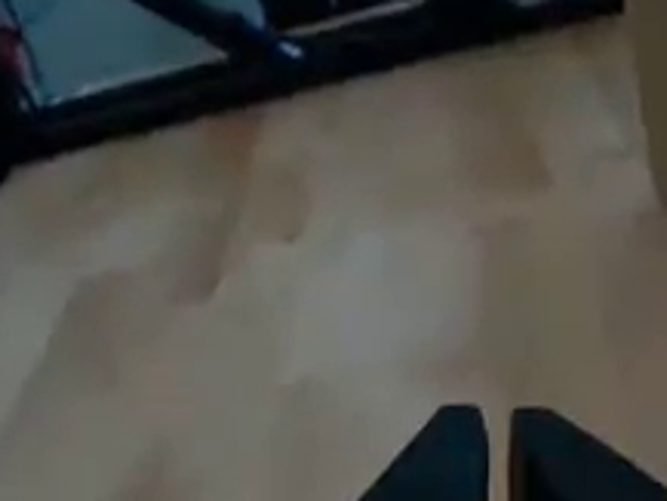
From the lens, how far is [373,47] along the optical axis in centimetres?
73.7

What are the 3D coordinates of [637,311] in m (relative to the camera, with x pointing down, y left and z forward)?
(0.024, -0.118, 0.381)

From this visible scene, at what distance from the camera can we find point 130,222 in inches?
23.93

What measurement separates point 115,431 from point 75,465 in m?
0.021

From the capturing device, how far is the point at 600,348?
36.8cm

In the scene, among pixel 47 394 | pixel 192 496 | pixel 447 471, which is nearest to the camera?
pixel 447 471

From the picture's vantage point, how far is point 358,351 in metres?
0.414

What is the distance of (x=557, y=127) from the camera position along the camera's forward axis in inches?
22.02

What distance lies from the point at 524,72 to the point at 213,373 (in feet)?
1.071

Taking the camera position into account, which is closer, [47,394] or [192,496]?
[192,496]

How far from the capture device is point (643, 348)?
0.360 meters

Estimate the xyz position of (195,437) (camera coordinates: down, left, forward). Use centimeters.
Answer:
(7.3, 5.4, 39.3)

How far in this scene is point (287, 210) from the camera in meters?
0.558

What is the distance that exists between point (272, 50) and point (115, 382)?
37.6 centimetres

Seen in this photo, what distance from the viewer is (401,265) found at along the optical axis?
1.536 ft

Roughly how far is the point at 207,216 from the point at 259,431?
0.739 ft

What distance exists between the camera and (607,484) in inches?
3.21

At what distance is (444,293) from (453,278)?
0.012 metres

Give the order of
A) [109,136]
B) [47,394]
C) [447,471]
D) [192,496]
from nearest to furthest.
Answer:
[447,471] → [192,496] → [47,394] → [109,136]

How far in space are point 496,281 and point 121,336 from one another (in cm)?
18.1

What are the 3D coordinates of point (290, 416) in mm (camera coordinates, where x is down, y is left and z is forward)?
(64, 16, 387)

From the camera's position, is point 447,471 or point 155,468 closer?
point 447,471

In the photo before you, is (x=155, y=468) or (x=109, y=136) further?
(x=109, y=136)
